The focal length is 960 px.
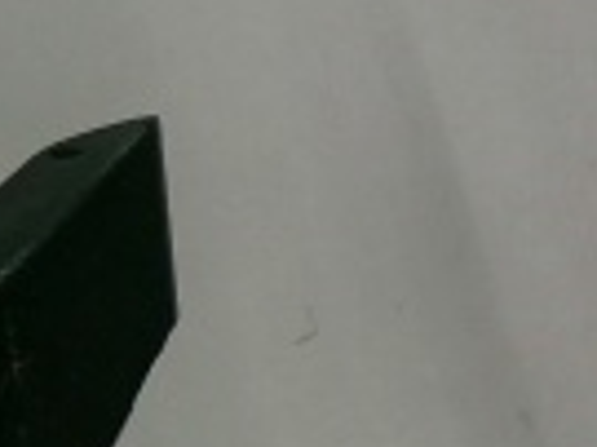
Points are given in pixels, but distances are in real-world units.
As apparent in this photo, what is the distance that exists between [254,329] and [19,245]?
0.492 feet

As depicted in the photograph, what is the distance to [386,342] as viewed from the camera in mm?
223

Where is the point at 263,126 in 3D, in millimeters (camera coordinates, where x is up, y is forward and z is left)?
(23, 228, 8)

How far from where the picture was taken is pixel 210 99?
23.0 cm

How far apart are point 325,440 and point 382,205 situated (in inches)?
2.13

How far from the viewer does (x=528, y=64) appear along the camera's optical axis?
0.222m

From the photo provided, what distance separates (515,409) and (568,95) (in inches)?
2.90

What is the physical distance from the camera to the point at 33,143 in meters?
0.233

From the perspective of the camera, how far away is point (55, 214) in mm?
83

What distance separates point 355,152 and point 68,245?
14.7cm

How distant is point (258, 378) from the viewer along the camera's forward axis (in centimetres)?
22.6

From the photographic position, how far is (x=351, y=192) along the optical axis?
22.5 centimetres

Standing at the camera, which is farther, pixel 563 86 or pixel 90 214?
pixel 563 86

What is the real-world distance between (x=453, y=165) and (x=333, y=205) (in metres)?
0.029

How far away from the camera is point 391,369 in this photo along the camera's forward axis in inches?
8.76

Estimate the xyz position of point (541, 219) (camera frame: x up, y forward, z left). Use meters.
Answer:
(0.001, 0.220, -0.057)

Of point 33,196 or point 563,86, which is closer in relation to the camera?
point 33,196

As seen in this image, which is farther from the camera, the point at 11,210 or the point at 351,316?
the point at 351,316

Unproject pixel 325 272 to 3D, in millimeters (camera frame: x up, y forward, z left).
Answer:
(-11, 225, -7)

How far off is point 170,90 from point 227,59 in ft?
0.050

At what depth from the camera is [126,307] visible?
94 millimetres
